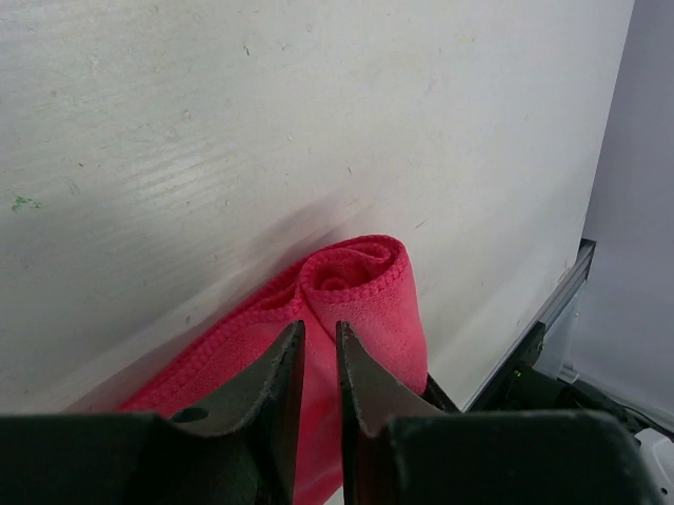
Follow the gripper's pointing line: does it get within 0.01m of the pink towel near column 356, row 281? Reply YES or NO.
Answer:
NO
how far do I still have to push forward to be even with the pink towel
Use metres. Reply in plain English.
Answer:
To be level with the pink towel, the gripper must still advance 0.031m.
